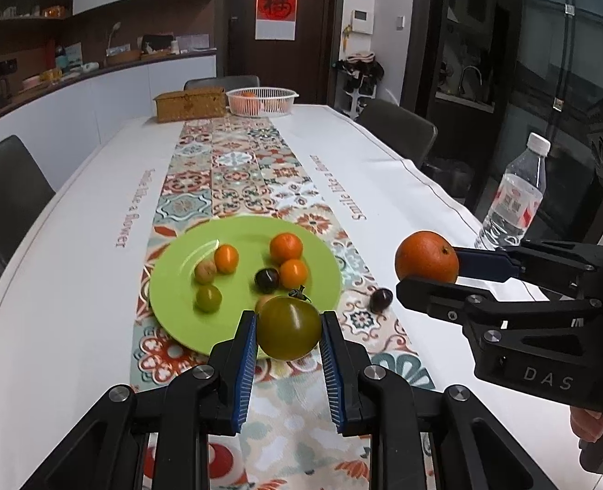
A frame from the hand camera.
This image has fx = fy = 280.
the point at (285,179) vs the point at (238,49) nearer - The point at (285,179).
the point at (446,205) distance to camera - 52 cm.
the point at (351,451) behind the point at (514,310) (depth) - 10 cm.
